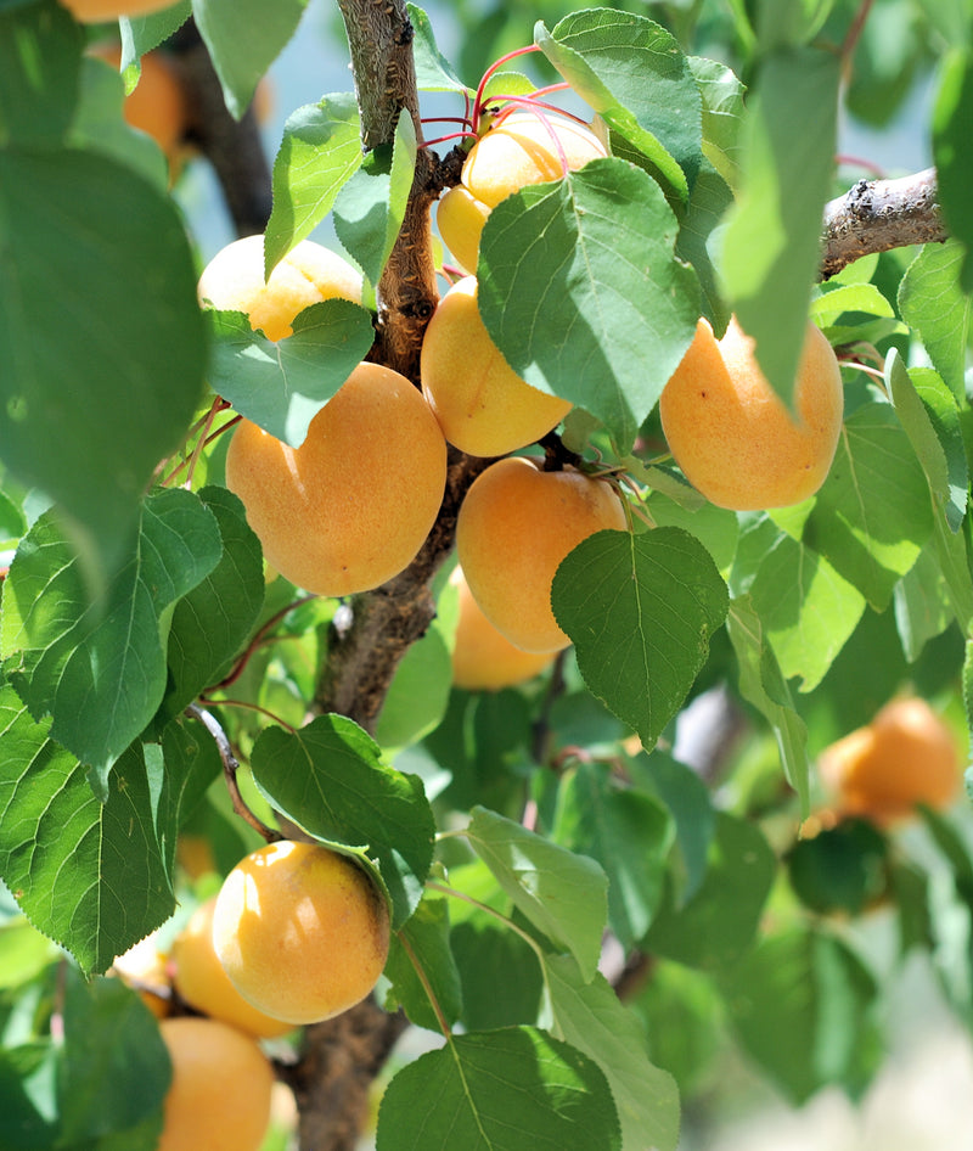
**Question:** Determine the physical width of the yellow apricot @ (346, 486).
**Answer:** 5.0 cm

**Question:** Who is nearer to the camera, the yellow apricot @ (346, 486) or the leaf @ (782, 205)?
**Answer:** the leaf

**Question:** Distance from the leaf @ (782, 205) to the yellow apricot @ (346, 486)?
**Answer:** 14.3 cm

